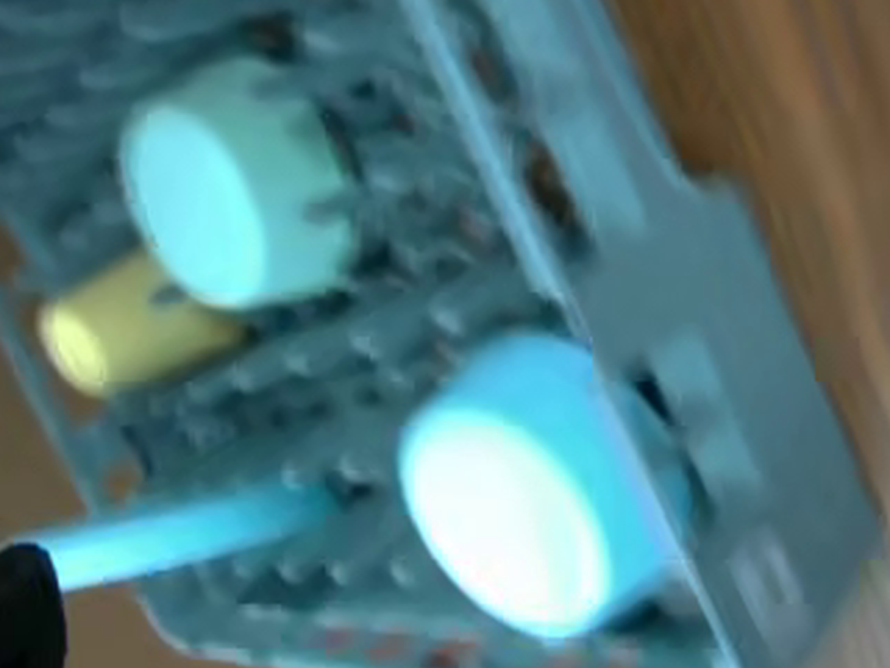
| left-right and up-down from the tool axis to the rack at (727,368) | 3.0 in to the right, then 3.5 in down |
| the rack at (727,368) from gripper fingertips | 8.8 in |
